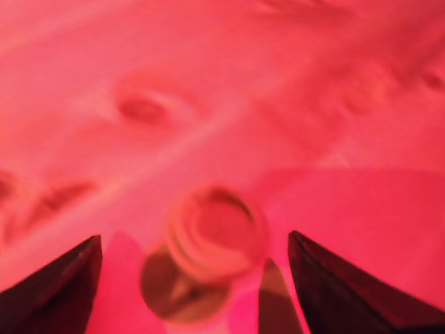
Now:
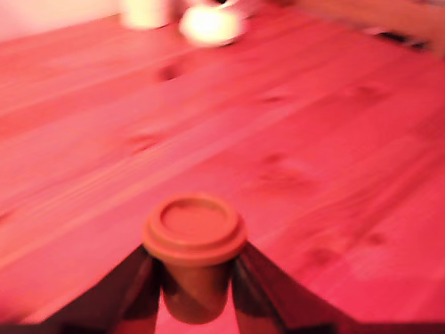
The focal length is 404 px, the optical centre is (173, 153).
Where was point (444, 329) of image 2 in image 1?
on the gripper
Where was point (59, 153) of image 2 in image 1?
out of view
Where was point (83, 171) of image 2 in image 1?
out of view
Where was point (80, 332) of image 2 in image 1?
on the gripper
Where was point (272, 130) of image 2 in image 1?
out of view
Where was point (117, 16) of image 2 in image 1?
out of view
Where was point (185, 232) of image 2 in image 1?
moved
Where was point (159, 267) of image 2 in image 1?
on the gripper
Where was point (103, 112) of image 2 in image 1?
out of view
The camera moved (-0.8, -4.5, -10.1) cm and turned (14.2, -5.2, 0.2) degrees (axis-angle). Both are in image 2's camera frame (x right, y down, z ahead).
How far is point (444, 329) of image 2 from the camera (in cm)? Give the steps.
Same point in image 1: it moves with the camera, so can't triangulate
Depth ≈ 5.6 cm
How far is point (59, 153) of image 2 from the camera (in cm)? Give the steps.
Same point in image 1: out of view, so can't triangulate
Depth ≈ 37.4 cm
